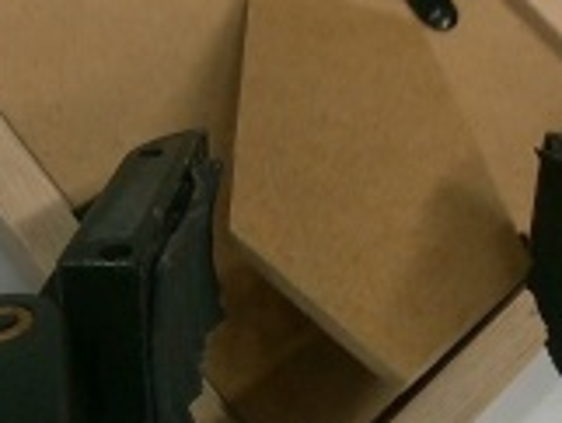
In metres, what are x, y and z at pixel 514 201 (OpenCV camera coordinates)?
(0.042, -0.002, 0.134)

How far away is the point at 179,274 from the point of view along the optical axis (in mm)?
81

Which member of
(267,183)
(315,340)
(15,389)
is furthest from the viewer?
(315,340)

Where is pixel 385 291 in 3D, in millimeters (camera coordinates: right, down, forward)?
(13, 10, 97)

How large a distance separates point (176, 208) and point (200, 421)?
41 millimetres

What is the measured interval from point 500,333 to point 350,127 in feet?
0.135

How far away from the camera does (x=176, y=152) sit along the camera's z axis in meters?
0.096

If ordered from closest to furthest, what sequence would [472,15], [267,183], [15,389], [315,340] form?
[15,389] < [267,183] < [315,340] < [472,15]

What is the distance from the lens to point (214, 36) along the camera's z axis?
142 millimetres

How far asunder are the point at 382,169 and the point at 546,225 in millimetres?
22

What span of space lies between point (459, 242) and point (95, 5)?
82mm

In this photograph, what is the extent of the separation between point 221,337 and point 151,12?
6.6 centimetres

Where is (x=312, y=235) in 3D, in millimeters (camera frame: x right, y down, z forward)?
(4, 3, 91)

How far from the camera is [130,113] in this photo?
13.2 cm

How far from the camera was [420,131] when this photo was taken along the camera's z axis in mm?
111

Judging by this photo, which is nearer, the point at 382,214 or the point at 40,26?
the point at 382,214

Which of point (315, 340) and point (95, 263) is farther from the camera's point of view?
point (315, 340)

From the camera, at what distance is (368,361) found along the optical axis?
99 millimetres

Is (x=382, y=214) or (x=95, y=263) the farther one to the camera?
(x=382, y=214)

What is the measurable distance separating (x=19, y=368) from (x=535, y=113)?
0.119m

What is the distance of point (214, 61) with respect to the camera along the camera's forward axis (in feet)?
0.460

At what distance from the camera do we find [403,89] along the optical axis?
0.393 feet

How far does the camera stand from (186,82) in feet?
0.450
